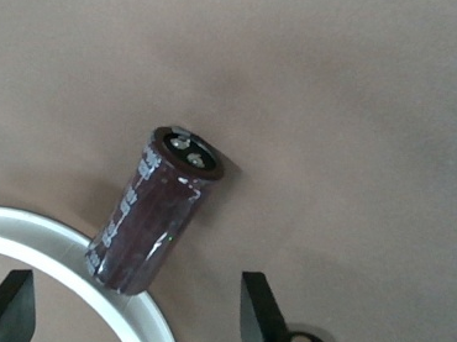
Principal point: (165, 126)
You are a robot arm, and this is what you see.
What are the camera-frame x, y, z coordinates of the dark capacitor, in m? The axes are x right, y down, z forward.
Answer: (-0.004, 0.029, 0.166)
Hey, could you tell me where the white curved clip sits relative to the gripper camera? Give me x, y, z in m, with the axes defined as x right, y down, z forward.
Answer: (-0.044, 0.052, 0.198)
